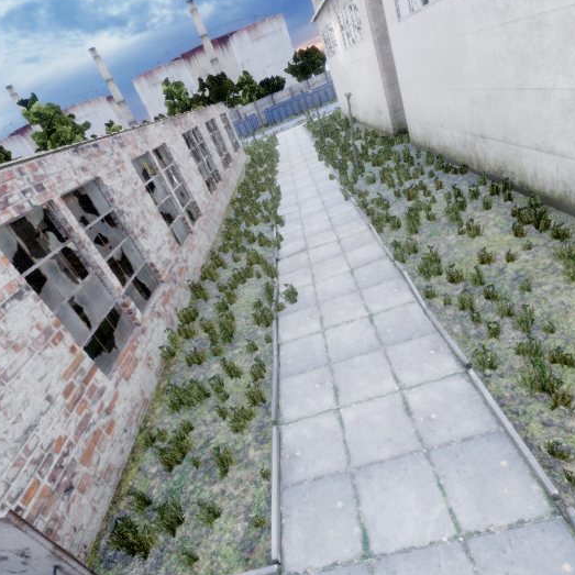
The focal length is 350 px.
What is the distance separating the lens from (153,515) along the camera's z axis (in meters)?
5.36

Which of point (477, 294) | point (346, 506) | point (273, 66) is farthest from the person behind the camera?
point (273, 66)

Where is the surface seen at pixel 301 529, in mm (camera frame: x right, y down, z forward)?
(176, 2920, 4448)

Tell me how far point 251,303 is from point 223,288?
47.3 inches

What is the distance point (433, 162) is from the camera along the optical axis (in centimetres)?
1313

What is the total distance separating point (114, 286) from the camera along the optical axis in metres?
7.59

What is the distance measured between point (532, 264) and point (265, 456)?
19.7 ft

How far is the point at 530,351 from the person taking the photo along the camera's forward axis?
514cm

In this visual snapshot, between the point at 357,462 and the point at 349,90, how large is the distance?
27.1 metres

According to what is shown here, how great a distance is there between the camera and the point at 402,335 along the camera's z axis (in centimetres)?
644

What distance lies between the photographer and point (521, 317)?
5528 mm

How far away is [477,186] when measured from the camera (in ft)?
31.2

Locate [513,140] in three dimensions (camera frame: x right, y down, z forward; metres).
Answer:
(5.59, -3.65, 8.45)

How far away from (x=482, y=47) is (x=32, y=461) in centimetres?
1209

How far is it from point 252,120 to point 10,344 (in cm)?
4976

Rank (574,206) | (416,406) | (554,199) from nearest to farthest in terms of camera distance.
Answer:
1. (416,406)
2. (574,206)
3. (554,199)

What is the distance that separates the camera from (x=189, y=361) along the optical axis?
8033mm

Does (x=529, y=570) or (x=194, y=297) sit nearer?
(x=529, y=570)

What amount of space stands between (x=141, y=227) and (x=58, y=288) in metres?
3.56

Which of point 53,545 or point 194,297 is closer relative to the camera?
point 53,545

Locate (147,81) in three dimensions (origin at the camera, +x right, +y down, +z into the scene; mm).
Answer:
(-31352, -46374, 76675)

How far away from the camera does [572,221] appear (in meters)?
7.34
